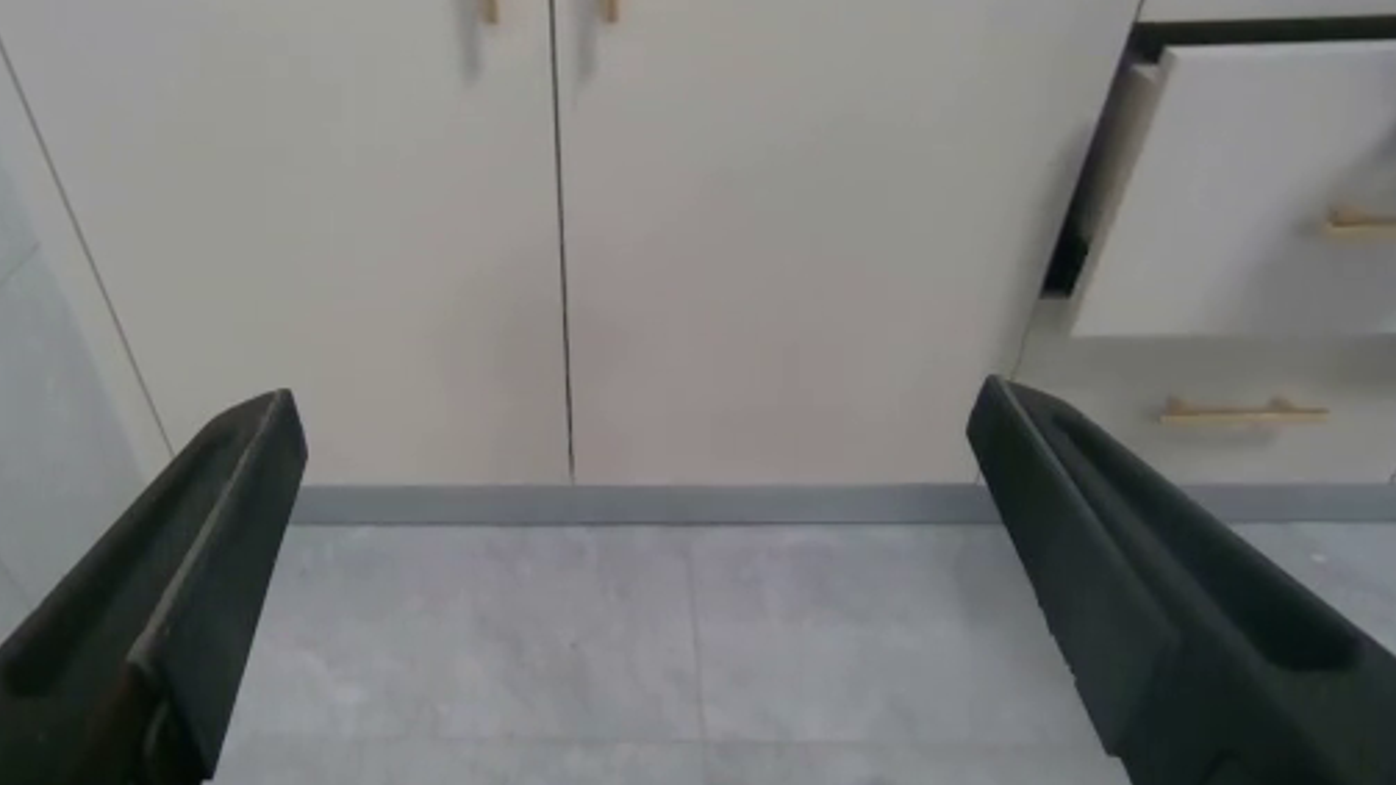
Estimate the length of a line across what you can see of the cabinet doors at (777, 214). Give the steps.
Actual size ~ 41.7 cm
Edges: (564, 214), (1061, 214)
Size in the image = 1061 - 564 = 497 px
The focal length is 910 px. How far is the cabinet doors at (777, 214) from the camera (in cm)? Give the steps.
Depth = focal length * actual size / size in the image = 910 * 41.7 / 497 = 76.4 cm
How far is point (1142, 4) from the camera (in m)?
0.639
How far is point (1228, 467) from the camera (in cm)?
95.7
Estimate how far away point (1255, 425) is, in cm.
90.7
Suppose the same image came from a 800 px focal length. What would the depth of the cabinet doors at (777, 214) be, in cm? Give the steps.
Depth = focal length * actual size / size in the image = 800 * 41.7 / 497 = 67.1 cm
